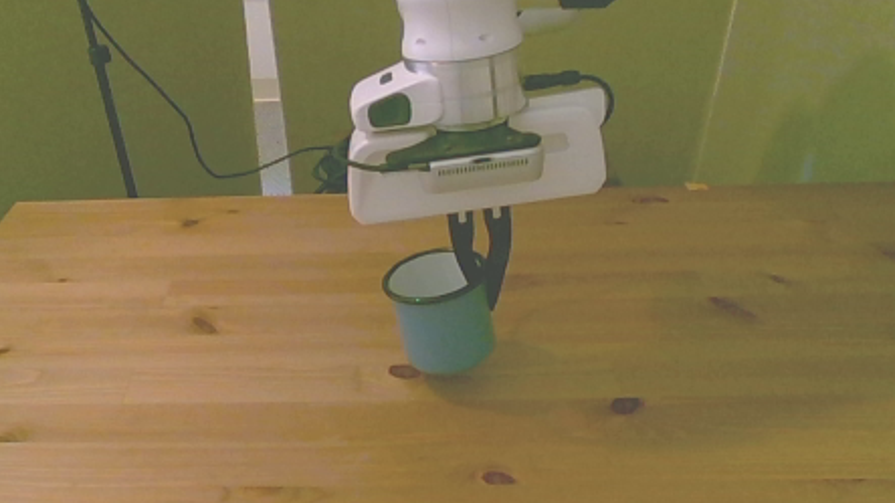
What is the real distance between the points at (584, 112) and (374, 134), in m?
0.155
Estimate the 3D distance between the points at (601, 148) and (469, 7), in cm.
15.4
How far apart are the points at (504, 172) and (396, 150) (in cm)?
8.4
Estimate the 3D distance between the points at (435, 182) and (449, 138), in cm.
4.1
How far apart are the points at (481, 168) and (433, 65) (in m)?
0.095
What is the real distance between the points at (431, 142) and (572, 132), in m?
0.105
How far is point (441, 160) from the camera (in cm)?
59.9
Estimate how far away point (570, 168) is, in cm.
60.0
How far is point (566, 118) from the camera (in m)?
0.581
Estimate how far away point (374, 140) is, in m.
0.580
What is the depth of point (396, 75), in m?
0.586
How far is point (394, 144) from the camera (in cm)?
58.2
